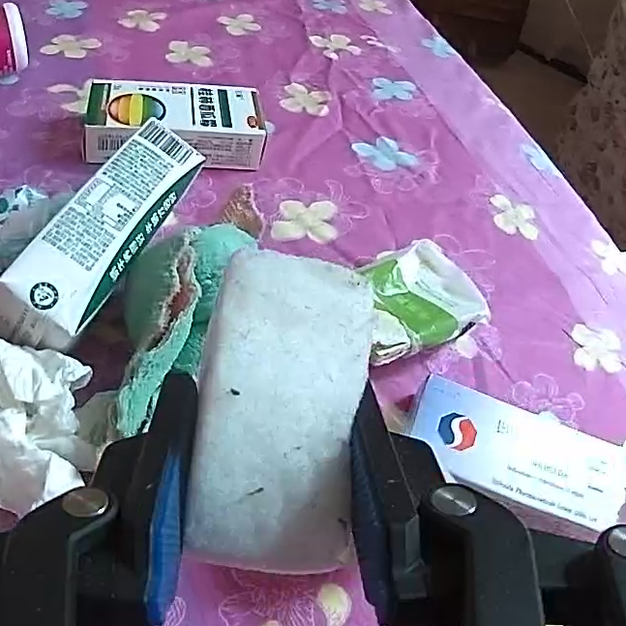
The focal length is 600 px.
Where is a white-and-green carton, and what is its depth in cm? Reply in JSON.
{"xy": [95, 246], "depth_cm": 22.6}
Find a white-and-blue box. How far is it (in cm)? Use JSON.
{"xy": [521, 463], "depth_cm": 21.9}
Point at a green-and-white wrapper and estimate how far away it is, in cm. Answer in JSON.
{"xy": [420, 301], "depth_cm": 27.7}
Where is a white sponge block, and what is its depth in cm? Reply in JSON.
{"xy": [281, 398], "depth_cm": 9.9}
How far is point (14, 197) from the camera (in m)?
0.246
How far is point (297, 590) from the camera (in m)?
0.193
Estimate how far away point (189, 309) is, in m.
0.217
